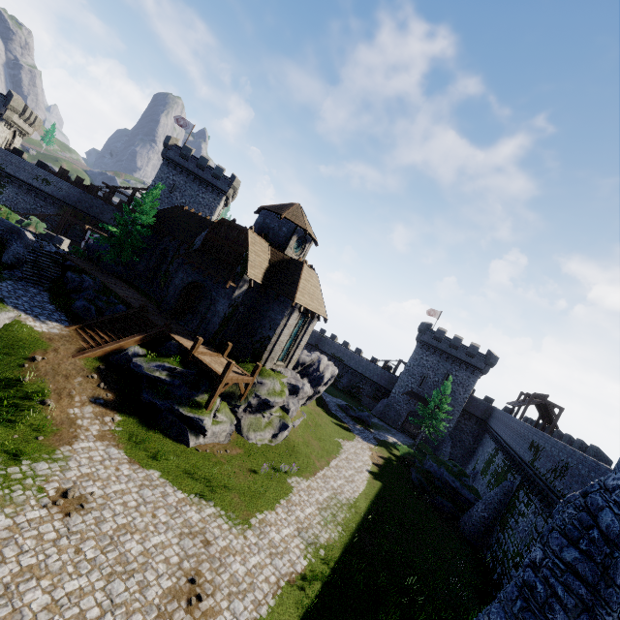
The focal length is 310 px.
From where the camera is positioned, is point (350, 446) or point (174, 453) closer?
point (174, 453)

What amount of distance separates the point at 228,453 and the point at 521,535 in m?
18.8

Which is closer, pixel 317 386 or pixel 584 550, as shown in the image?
pixel 584 550

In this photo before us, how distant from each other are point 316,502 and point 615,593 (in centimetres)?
1469

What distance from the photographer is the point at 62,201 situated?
4450cm

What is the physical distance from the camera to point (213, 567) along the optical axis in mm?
11289

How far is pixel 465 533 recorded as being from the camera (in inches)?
975

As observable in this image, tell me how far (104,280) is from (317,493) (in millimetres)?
22910

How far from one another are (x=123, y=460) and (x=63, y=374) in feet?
18.9

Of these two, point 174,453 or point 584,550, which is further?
point 174,453

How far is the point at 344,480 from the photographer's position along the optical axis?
75.2 feet

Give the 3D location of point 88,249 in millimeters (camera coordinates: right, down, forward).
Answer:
(-21009, -5746, 29422)

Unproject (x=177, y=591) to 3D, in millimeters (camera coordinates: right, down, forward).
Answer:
(-4226, 8993, 9906)

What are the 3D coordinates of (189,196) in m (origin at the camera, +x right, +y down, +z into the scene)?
(-18.53, -17.49, 47.62)

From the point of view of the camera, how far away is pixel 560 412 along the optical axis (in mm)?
33062

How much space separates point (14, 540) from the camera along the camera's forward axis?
9.01 metres

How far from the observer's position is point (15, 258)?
76.5 feet

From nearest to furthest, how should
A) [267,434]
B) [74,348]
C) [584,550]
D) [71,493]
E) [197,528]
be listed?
[584,550]
[71,493]
[197,528]
[74,348]
[267,434]

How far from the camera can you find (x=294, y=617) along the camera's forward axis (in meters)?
11.1

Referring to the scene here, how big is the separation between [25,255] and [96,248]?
5.89 meters

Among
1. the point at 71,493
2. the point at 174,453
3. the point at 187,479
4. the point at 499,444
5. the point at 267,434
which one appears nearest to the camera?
the point at 71,493

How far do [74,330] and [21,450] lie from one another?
8891 millimetres

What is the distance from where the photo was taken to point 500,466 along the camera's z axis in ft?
100
